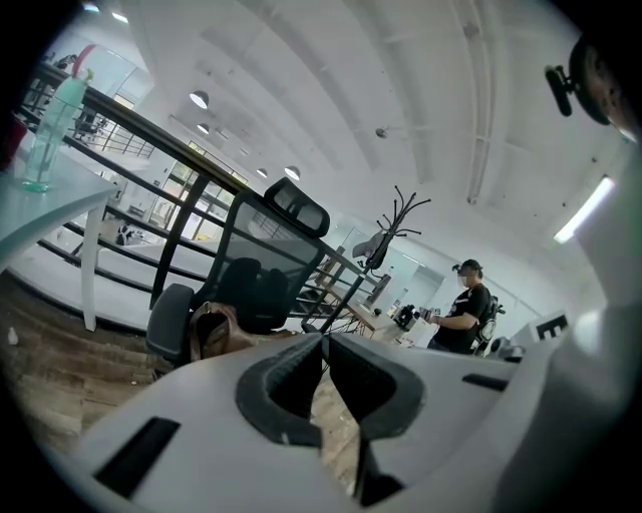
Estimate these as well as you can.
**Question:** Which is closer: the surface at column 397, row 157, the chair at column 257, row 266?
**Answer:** chair at column 257, row 266

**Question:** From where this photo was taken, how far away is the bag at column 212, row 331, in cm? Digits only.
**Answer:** 36.9

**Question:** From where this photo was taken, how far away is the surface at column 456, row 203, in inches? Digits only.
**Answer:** 93.3

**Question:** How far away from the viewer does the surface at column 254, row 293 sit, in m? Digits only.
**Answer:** 0.626

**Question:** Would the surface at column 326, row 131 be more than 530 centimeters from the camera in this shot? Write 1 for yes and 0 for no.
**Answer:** 0

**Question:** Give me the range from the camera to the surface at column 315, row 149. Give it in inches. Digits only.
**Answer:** 148.4

